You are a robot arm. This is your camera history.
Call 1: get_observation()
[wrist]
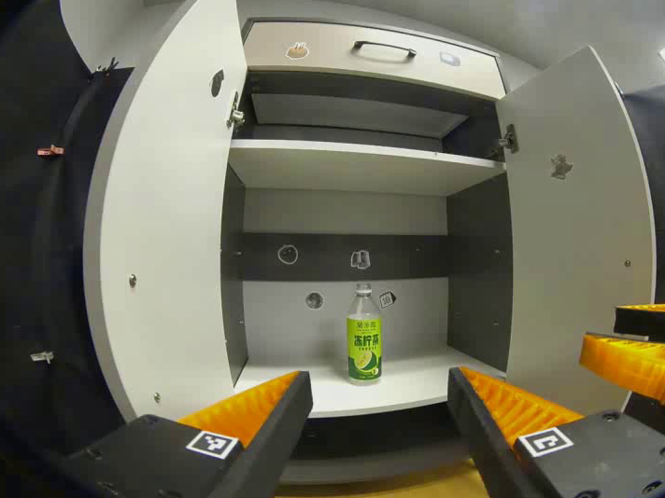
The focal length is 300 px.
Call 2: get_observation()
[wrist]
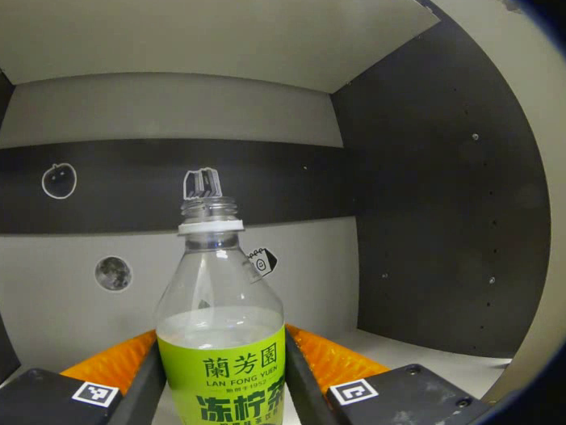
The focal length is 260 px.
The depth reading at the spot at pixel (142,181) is 23.4 cm.
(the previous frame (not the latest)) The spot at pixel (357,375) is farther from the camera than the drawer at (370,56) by 8.7 cm.
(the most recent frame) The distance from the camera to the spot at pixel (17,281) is 15.3 cm.
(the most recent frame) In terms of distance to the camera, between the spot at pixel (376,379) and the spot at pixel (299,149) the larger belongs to the spot at pixel (299,149).
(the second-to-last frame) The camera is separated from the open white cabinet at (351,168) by 51.7 cm.
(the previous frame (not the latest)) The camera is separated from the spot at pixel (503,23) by 98.0 cm.
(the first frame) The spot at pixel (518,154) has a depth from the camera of 41.3 cm.
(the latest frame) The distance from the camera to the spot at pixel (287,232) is 31.0 cm.
